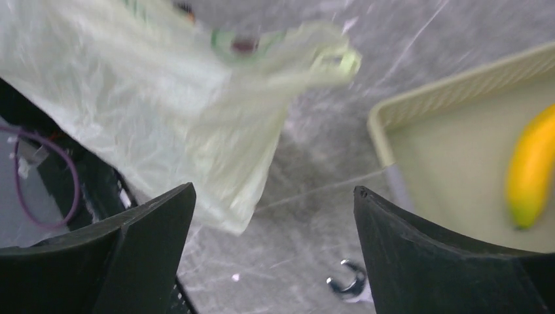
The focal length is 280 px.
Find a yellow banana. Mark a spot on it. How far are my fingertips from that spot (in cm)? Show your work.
Where the fingertips would meet: at (271, 191), depth ≈ 14.9 cm
Yellow banana: at (531, 168), depth ≈ 28.9 cm
Forward = object depth - fingertip depth = 28.9 - 14.9 = 14.0 cm
Right of the fingertips ≈ 26.2 cm
Down from the fingertips ≈ -0.6 cm
Total distance = sqrt(forward^2 + right^2 + down^2) = sqrt(14.0^2 + 26.2^2 + (-0.6)^2) = 29.7 cm
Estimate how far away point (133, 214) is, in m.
0.101
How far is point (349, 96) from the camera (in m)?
0.389
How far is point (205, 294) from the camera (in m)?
0.391
